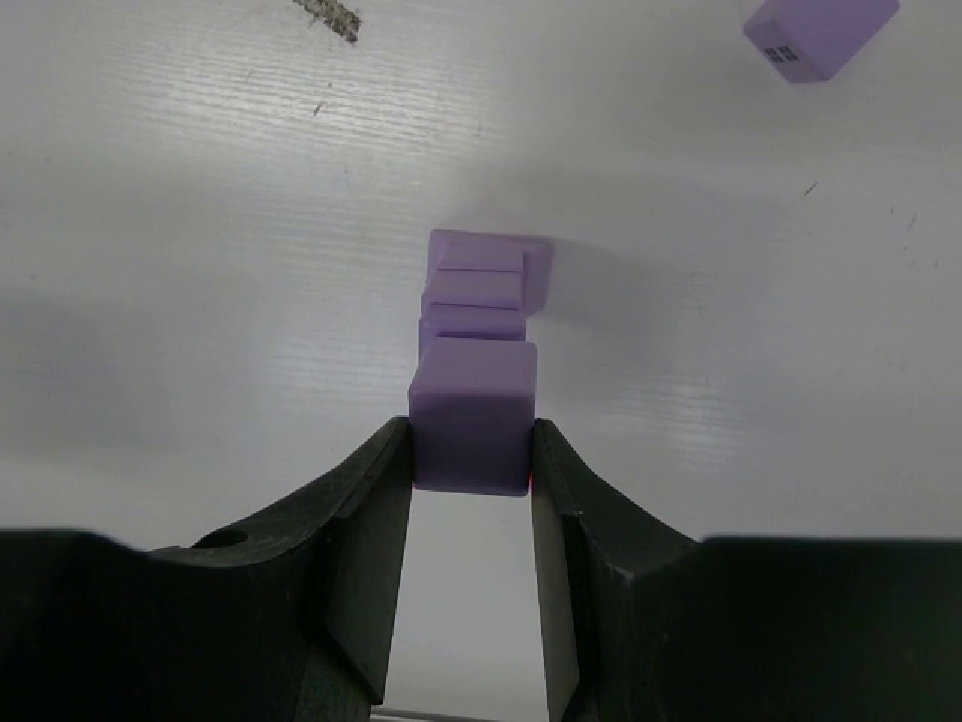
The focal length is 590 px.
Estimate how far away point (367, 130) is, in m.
0.238
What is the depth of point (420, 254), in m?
0.258
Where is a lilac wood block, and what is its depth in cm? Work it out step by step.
Position in the image: (456, 322)
Endpoints: (420, 330), (525, 330)
Size in the image = 525 - 420 = 105 px
Physical size ≈ 3.0 cm
Distance from the camera = focal length × physical size / size in the image = 590 × 3.0 / 105 = 16.9 cm
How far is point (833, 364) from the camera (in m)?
0.271
